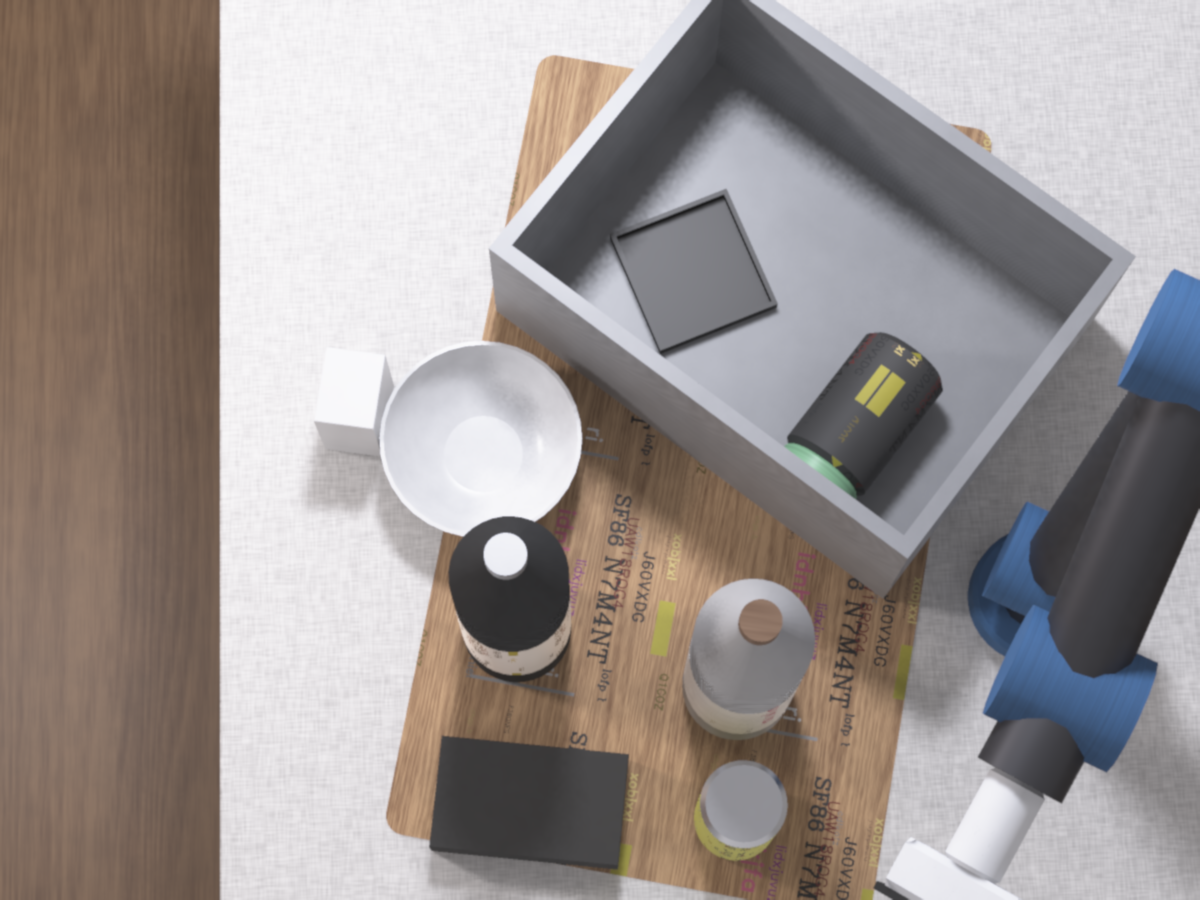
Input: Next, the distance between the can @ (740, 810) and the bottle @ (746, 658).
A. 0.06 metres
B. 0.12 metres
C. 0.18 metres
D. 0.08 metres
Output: C
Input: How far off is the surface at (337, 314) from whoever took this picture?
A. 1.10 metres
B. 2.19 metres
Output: B
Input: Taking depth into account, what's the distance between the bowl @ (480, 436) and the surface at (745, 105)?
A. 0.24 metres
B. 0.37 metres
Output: B
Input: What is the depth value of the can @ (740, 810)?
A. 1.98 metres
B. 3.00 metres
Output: A
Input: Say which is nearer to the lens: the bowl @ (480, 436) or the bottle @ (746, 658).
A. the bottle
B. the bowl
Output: A
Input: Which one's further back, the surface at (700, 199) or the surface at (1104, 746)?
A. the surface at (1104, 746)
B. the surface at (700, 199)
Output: B
